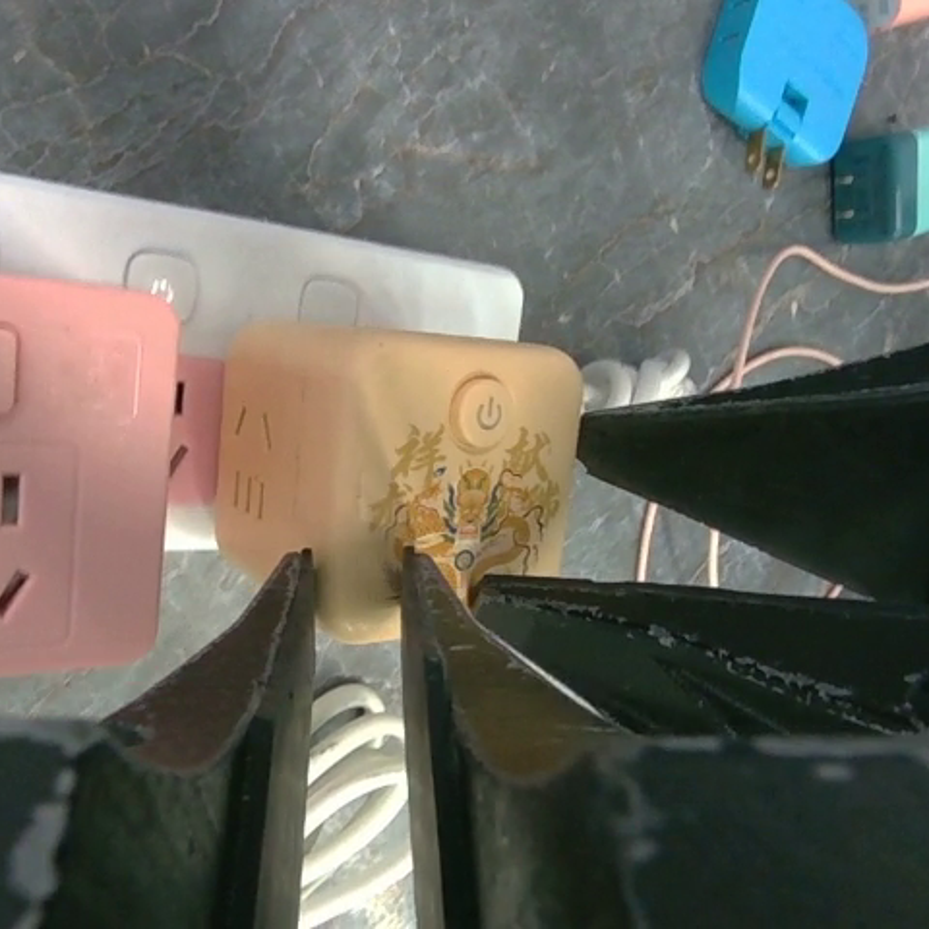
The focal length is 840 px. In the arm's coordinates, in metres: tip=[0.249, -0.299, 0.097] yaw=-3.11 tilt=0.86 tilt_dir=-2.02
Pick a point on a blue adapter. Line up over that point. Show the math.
Blue adapter: at (786, 59)
Where the gripper would land: (358, 571)
Gap right in the image: about 0.207 m
Gap up in the image: about 0.140 m
Image right, in the arm's axes = (cos(yaw), sin(yaw)) = (cos(-3.11), sin(-3.11)) = (-1.000, -0.032)
Image up, in the arm's axes = (-sin(yaw), cos(yaw)) = (0.032, -1.000)
Move = gap right * image right + gap up * image up = 0.207 * (-1.000, -0.032) + 0.140 * (0.032, -1.000) = (-0.203, -0.147) m
Goal = tip + move = (0.249, -0.299) + (-0.203, -0.147) = (0.046, -0.446) m
Length of the move = sqrt((-0.203)^2 + (-0.147)^2) = 0.251 m
Lined up before moving (within 0.02 m)? 0.251 >= 0.02, so no
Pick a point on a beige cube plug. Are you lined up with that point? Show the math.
Beige cube plug: at (399, 434)
Where the gripper would land: (358, 571)
Gap right in the image: about 0.007 m
Gap up in the image: about 0.025 m
Image right, in the arm's axes = (cos(yaw), sin(yaw)) = (cos(-3.11), sin(-3.11)) = (-1.000, -0.032)
Image up, in the arm's axes = (-sin(yaw), cos(yaw)) = (0.032, -1.000)
Move = gap right * image right + gap up * image up = 0.007 * (-1.000, -0.032) + 0.025 * (0.032, -1.000) = (-0.006, -0.025) m
Goal = tip + move = (0.249, -0.299) + (-0.006, -0.025) = (0.243, -0.324) m
Length of the move = sqrt((-0.006)^2 + (-0.025)^2) = 0.026 m
Lined up (within 0.02 m)? 0.026 >= 0.02, so no
